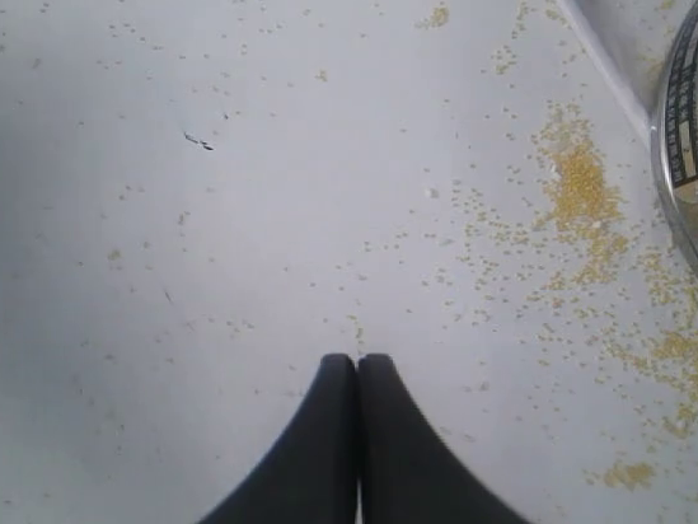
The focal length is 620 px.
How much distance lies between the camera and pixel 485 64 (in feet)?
0.91

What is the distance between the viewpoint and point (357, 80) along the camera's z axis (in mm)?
276

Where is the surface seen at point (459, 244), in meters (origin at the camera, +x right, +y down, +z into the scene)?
(0.048, -0.007, 0.270)

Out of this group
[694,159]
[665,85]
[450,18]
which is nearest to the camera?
[694,159]

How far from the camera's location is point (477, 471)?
26.3 cm

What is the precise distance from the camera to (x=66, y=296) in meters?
0.27

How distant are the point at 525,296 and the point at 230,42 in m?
0.17

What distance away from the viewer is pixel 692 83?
22.6 cm

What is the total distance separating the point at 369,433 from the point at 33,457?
229 mm

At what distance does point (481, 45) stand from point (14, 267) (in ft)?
0.74

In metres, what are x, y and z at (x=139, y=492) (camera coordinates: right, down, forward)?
(-0.087, 0.095, 0.265)

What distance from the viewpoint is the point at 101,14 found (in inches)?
11.05

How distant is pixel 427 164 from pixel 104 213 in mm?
143

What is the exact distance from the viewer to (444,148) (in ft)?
0.90

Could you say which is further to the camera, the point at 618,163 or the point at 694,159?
the point at 618,163

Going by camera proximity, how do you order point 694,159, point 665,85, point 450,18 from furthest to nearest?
point 450,18 → point 665,85 → point 694,159

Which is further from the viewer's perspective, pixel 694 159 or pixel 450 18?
pixel 450 18

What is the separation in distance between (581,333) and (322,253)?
0.375ft

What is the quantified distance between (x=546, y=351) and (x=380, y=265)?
7.8 cm

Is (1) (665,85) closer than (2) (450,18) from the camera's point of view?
Yes

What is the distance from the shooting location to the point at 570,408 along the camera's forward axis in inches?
10.38

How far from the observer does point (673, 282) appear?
26.7 centimetres

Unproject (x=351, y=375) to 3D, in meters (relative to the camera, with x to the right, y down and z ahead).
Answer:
(0.000, 0.019, 0.106)
